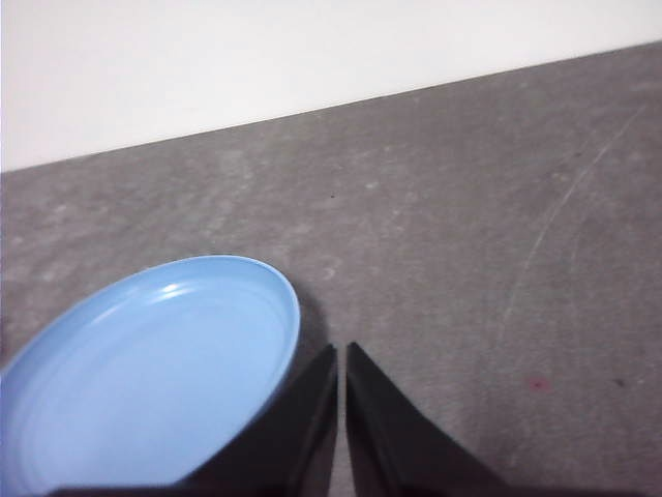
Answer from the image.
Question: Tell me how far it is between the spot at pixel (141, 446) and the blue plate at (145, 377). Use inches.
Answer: 2.1 in

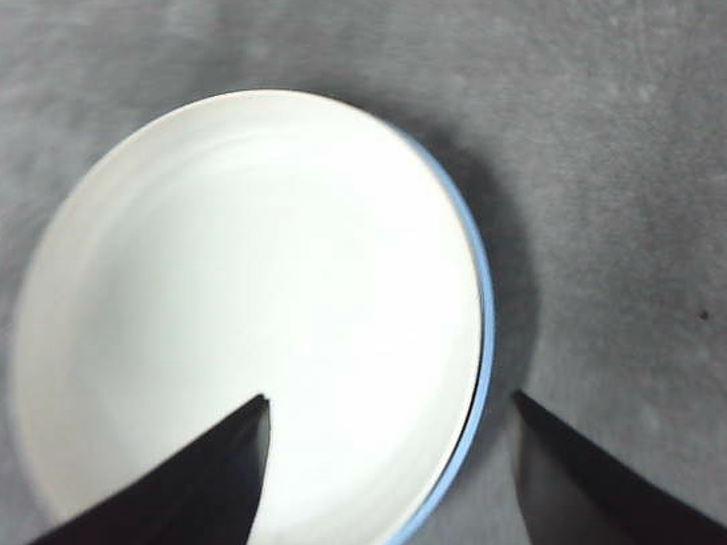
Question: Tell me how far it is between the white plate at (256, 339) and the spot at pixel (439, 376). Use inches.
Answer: 3.4 in

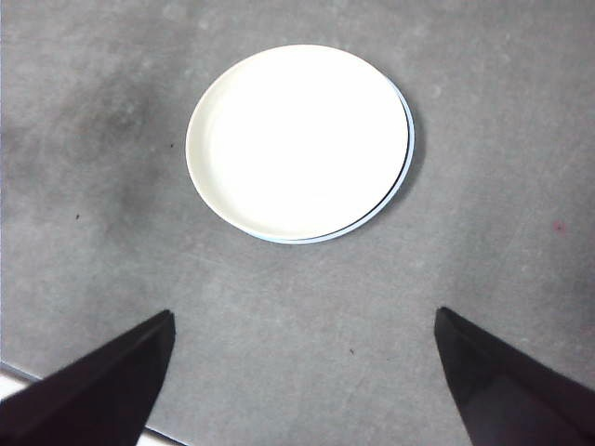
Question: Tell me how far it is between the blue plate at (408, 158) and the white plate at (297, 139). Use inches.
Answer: 4.5 in

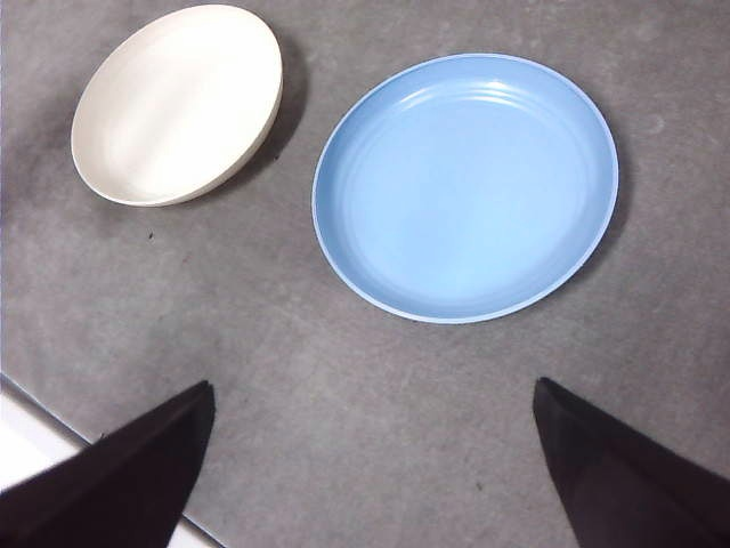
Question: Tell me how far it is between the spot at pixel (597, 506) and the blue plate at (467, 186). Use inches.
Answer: 11.3 in

